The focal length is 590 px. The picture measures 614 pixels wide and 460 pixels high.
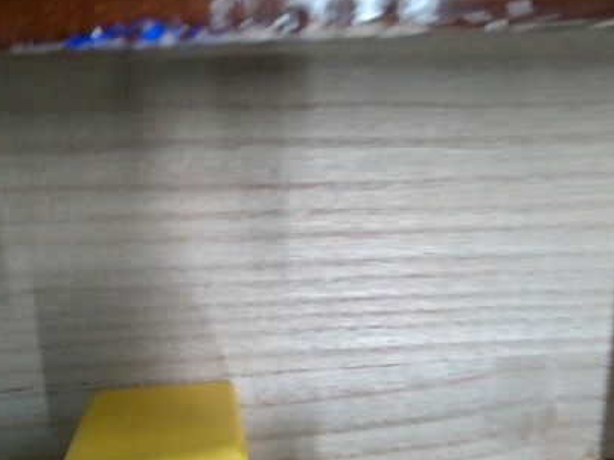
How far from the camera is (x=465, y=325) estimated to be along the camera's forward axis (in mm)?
210

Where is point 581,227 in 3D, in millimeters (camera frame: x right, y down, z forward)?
(95, 0, 214)

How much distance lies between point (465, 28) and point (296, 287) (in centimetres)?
10.7

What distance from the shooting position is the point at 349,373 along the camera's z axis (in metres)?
0.204

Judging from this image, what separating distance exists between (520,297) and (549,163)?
0.153 feet

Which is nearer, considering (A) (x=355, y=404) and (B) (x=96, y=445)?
(B) (x=96, y=445)

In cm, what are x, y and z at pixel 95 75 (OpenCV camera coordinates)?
(-6.3, -4.6, 17.6)

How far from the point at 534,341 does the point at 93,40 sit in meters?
0.182

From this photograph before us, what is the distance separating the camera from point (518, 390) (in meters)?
0.217

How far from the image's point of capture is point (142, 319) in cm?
18.7

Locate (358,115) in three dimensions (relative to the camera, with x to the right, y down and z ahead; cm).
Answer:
(1.6, -3.6, 19.3)

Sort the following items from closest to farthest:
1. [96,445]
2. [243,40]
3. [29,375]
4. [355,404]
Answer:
[243,40]
[96,445]
[29,375]
[355,404]

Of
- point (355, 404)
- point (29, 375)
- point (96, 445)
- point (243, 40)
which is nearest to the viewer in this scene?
point (243, 40)

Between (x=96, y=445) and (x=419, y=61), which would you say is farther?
(x=419, y=61)

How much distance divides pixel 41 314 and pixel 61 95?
69 millimetres

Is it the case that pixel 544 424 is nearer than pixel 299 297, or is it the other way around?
pixel 299 297

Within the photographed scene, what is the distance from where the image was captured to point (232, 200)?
0.618 ft

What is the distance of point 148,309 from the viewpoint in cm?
18.7

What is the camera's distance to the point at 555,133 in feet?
0.680

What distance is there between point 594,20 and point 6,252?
16.4 cm

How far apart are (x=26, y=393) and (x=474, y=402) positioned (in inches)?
6.16

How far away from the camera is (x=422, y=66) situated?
7.70 inches

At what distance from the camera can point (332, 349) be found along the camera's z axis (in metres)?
0.201
